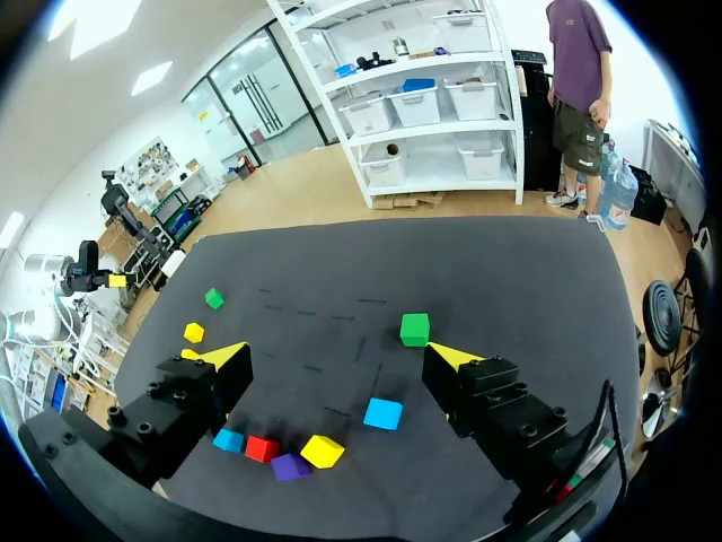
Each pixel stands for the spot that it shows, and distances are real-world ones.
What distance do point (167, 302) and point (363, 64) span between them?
5.178 feet

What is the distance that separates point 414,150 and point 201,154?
3562 mm

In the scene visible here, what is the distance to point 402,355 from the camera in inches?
10.56

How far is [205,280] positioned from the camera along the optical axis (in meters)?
0.571

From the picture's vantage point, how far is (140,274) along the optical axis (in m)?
2.069

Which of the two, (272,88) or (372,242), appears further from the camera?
(272,88)

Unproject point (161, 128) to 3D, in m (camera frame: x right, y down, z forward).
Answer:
(-2.918, -2.143, 2.464)

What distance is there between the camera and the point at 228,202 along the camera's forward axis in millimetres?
3175

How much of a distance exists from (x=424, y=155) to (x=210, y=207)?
11.221 ft

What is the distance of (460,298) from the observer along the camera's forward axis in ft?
0.937

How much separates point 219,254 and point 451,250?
0.612 m

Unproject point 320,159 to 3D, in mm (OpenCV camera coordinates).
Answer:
(-321, -1329, 2857)

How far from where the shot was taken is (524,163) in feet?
3.615

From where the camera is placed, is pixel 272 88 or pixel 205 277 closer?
pixel 205 277

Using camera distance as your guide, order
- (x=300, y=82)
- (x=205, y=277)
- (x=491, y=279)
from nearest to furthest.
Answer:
(x=491, y=279) → (x=205, y=277) → (x=300, y=82)

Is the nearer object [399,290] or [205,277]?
[399,290]

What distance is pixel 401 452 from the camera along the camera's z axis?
188 mm

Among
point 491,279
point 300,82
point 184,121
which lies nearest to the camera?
point 491,279

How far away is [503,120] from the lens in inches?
35.70

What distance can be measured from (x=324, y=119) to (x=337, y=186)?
149.8 cm

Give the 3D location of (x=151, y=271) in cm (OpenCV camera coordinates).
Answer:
(-219.7, 9.5, 204.0)

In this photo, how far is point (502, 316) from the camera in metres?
0.244

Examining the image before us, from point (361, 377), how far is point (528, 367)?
0.202 m
